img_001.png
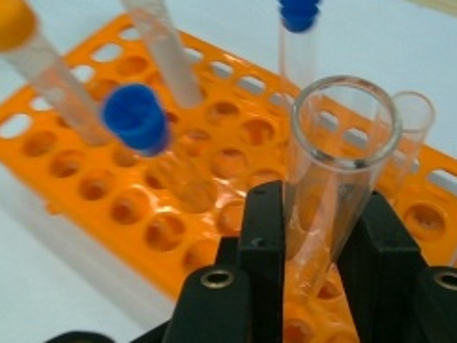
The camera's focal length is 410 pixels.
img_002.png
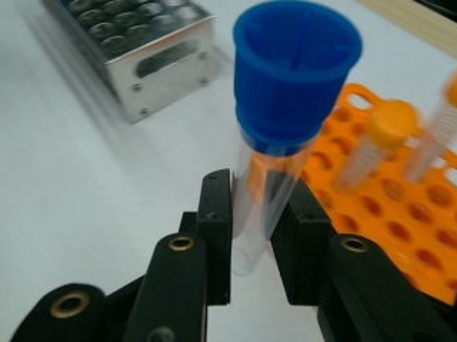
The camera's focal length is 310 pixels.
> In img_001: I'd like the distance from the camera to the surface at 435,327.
I'd estimate 2.3 inches.
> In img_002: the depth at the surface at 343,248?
Looks like 2.7 inches.
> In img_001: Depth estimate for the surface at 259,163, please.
That's 7.6 inches.
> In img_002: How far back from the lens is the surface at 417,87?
Looks like 12.9 inches.
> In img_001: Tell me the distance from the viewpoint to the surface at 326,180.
That's 2.5 inches.
